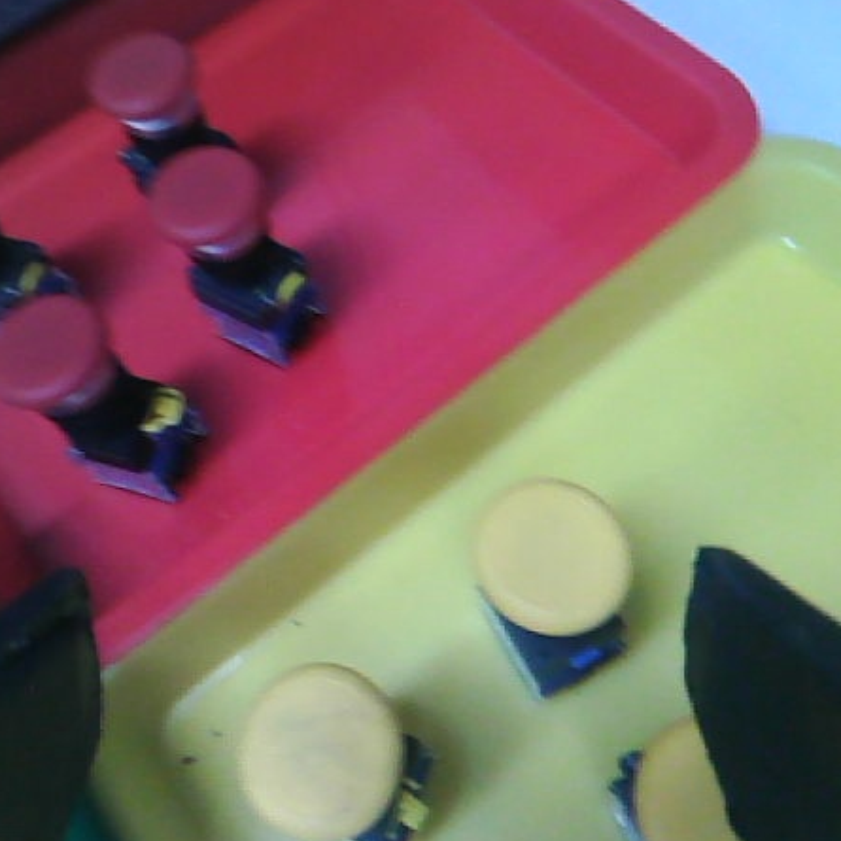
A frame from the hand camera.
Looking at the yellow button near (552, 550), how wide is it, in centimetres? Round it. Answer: 4
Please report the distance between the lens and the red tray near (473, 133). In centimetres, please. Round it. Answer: 39
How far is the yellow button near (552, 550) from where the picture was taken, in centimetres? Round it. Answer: 22
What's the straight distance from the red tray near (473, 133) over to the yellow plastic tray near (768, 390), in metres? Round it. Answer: 0.16
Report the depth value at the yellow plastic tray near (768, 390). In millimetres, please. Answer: 316
